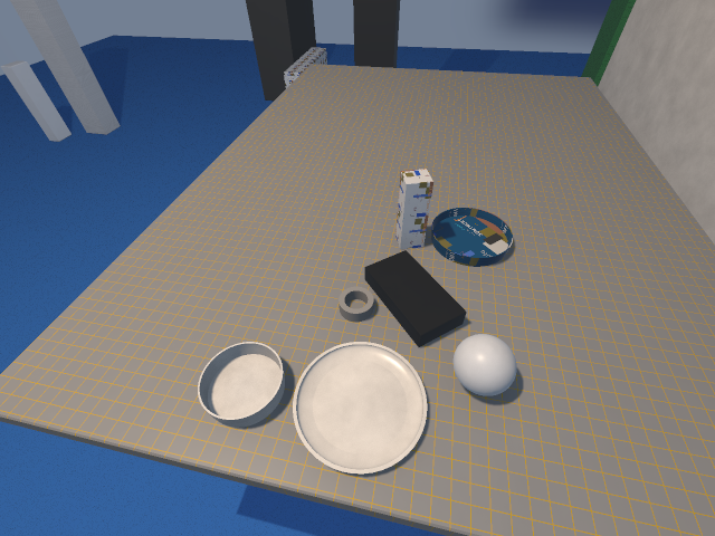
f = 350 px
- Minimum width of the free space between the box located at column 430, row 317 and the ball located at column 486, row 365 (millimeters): 35 millimeters
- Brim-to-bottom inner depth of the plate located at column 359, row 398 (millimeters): 9 millimeters
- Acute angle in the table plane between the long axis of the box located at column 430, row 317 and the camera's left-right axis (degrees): 61°
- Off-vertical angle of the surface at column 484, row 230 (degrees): 90°
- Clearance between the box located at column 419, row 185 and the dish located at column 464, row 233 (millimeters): 15 millimeters
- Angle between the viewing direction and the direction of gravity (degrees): 45°
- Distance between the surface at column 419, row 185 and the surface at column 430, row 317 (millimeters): 185 millimeters
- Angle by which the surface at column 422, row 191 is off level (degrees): 90°
